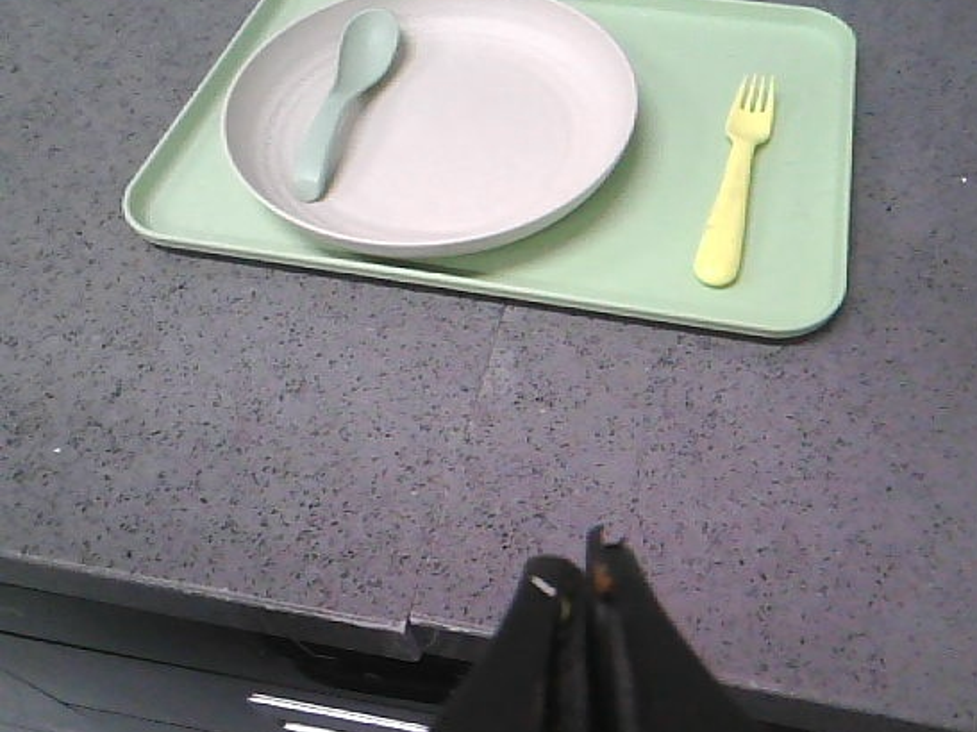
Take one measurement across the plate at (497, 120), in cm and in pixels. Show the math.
True size: about 22.2 cm
Edge pixels: (224, 142), (636, 96)
Size in pixels = sqrt((636 - 224)^2 + (142 - 96)^2) = 415 px
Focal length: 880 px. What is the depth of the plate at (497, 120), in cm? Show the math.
Distance from the camera = focal length * true size / size in pixels = 880 * 22.2 / 415 = 47.1 cm
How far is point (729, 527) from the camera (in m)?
0.37
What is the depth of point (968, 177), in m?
0.48
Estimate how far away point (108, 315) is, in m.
0.44
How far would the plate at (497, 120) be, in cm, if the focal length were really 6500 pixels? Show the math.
Distance from the camera = focal length * true size / size in pixels = 6500 * 22.2 / 415 = 347.7 cm
